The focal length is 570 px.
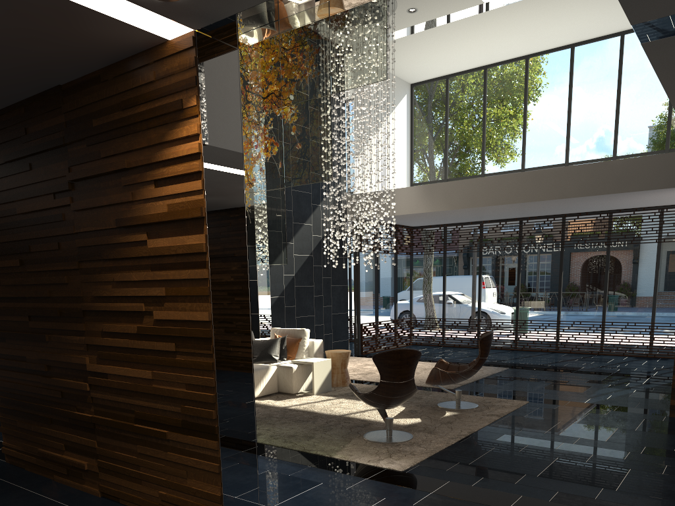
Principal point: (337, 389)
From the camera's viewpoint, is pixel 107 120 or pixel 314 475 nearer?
pixel 107 120

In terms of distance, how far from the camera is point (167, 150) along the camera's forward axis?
3.15m

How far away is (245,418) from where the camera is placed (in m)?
3.48

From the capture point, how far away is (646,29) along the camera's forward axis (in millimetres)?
3014

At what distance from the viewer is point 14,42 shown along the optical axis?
303cm

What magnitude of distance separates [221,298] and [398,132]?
11.0 m

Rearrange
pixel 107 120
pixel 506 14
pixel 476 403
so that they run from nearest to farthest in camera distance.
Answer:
pixel 107 120 → pixel 476 403 → pixel 506 14

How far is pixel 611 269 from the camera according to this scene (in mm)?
11096

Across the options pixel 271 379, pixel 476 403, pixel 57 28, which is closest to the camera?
pixel 57 28

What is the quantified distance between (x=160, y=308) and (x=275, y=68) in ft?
6.89

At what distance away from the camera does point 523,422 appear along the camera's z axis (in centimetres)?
611

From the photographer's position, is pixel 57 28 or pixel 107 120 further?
pixel 107 120

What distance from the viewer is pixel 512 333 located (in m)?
12.4

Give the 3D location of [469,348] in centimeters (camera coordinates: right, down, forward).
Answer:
(301, -92, 1293)

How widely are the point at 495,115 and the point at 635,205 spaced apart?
3.58 metres

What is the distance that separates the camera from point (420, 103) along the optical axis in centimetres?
1285

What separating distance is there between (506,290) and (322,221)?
14.4ft

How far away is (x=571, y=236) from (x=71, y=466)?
411 inches

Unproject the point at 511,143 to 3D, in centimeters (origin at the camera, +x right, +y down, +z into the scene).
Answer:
(363, -512, 1182)

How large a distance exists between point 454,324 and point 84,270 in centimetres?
1039

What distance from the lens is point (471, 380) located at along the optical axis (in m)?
8.73

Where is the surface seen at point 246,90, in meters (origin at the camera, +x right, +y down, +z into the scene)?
(-0.69, -2.29, 4.35)

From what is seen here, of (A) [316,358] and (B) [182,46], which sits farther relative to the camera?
(A) [316,358]
